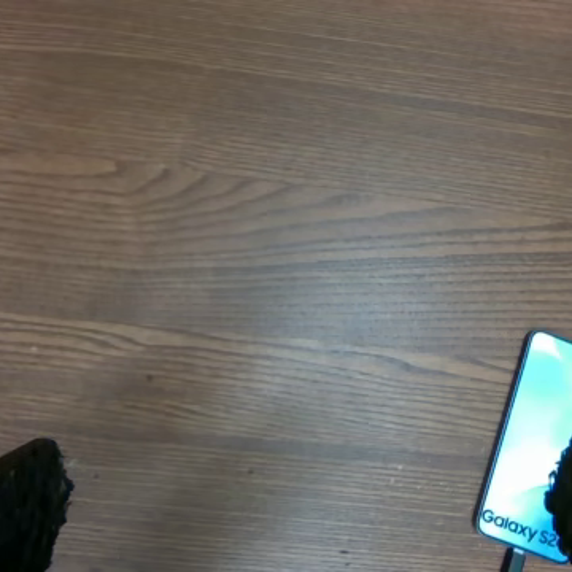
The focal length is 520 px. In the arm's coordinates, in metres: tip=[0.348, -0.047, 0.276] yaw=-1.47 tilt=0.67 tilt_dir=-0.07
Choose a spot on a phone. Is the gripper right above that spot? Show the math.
Phone: pixel (563, 390)
Going straight down, the gripper lands at: (262, 411)
Gap right in the picture ≈ 0.230 m
Gap up in the picture ≈ 0.017 m
Picture right, in the arm's axes = (cos(yaw), sin(yaw)) = (cos(-1.47), sin(-1.47)) = (0.101, -0.995)
Picture up, in the arm's axes = (-sin(yaw), cos(yaw)) = (0.995, 0.101)
Move = gap right × picture right + gap up × picture up = 0.230 × (0.101, -0.995) + 0.017 × (0.995, 0.101) = (0.040, -0.227) m
Goal = tip + move = (0.348, -0.047) + (0.040, -0.227) = (0.388, -0.274) m
Distance to move = √(0.040² + (-0.227)²) = 0.230 m
Lined up (within 0.02 m)? 0.230 ≥ 0.02, so no
